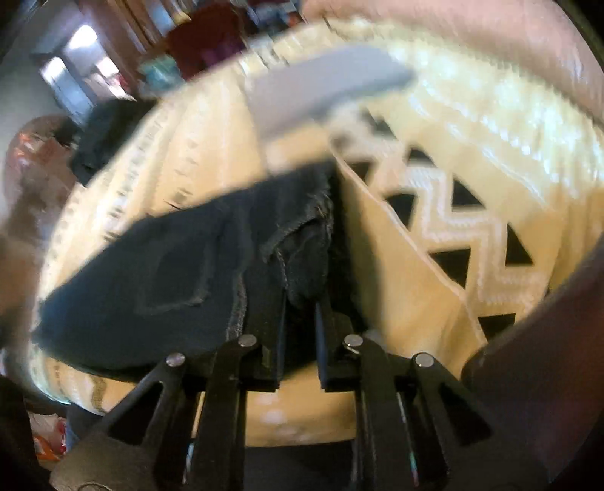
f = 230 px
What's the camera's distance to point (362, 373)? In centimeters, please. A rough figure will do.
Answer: about 6 cm
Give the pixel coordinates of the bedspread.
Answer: (408, 264)
